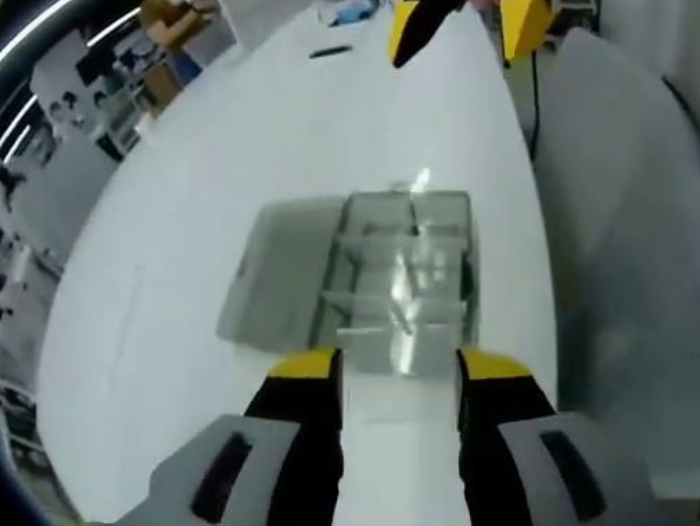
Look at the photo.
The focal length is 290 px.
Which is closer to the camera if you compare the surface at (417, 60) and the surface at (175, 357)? The surface at (175, 357).
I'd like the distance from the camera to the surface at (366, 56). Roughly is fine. ~0.55 meters.
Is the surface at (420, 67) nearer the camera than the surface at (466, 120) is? No.
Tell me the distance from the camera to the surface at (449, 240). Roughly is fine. ~0.22 meters.
